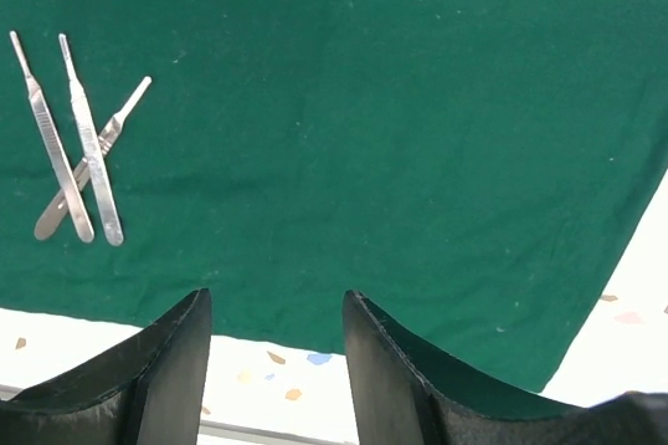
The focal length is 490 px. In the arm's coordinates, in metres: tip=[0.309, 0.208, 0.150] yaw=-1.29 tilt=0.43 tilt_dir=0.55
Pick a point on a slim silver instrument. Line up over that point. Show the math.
Slim silver instrument: at (37, 101)
Where the gripper would land: (308, 165)
Gap right in the image ≈ -0.151 m
Gap up in the image ≈ 0.033 m
Image right, in the arm's axes = (cos(yaw), sin(yaw)) = (cos(-1.29), sin(-1.29)) = (0.277, -0.961)
Image up, in the arm's axes = (-sin(yaw), cos(yaw)) = (0.961, 0.277)
Move = gap right · image right + gap up · image up = -0.151 · (0.277, -0.961) + 0.033 · (0.961, 0.277) = (-0.010, 0.154) m
Goal = tip + move = (0.309, 0.208) + (-0.010, 0.154) = (0.299, 0.362) m
Distance to move = √((-0.010)² + 0.154²) = 0.154 m
Lined up before the move (within 0.02 m)? 0.154 ≥ 0.02, so no
